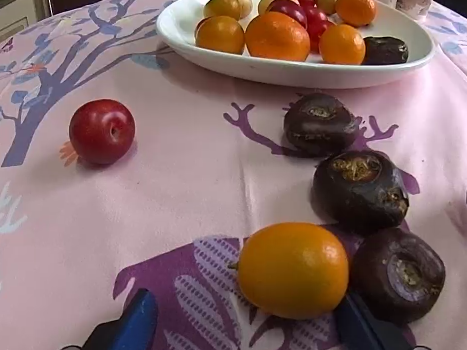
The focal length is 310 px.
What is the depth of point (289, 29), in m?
0.179
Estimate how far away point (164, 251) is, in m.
0.136
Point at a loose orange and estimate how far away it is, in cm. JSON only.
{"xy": [293, 269], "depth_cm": 9.7}
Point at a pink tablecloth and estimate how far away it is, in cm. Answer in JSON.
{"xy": [199, 197], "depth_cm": 15.2}
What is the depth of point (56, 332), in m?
0.112
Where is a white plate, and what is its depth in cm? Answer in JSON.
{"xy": [300, 74], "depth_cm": 16.9}
